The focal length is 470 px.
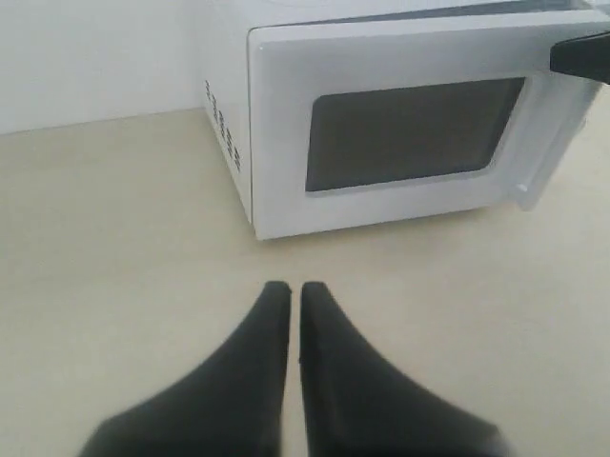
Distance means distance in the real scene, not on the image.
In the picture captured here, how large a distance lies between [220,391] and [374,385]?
2.3 centimetres

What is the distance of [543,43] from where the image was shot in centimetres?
42.8

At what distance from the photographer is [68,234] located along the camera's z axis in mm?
552

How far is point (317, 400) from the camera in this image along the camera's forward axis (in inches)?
2.93

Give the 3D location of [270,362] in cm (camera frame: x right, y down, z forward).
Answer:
(-0.5, 2.6, 7.7)

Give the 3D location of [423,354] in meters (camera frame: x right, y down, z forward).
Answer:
(0.118, 0.145, 0.463)

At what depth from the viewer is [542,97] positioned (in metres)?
0.482

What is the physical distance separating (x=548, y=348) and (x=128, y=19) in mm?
627

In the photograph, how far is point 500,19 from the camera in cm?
41.5

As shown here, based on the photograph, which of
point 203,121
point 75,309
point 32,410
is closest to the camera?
point 32,410

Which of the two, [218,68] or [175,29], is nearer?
[218,68]

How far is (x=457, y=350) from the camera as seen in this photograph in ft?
1.537

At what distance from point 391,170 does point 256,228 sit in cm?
16.3

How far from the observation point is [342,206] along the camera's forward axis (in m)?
0.538

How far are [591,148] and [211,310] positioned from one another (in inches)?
24.62

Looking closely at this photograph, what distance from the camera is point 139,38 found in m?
0.638

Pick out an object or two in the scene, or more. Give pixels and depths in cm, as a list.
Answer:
- door (409, 132): 48.5 cm

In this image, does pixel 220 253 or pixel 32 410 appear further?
pixel 220 253
